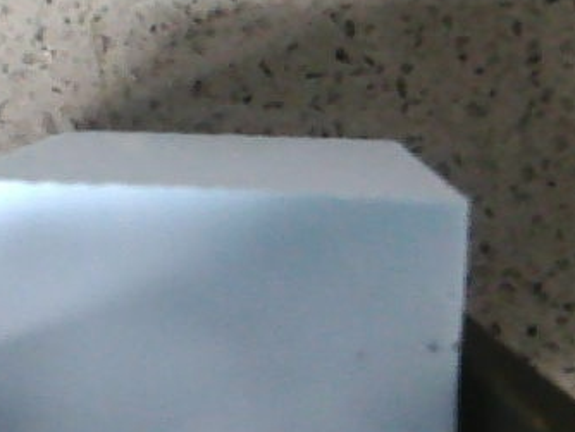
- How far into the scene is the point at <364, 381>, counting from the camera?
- That's 98 millimeters.
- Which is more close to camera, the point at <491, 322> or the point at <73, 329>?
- I'd say the point at <73, 329>.
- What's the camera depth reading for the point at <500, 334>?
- 160 millimeters or so.
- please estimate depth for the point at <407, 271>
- I'd estimate 96 millimeters.
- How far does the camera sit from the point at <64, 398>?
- About 98 millimeters.
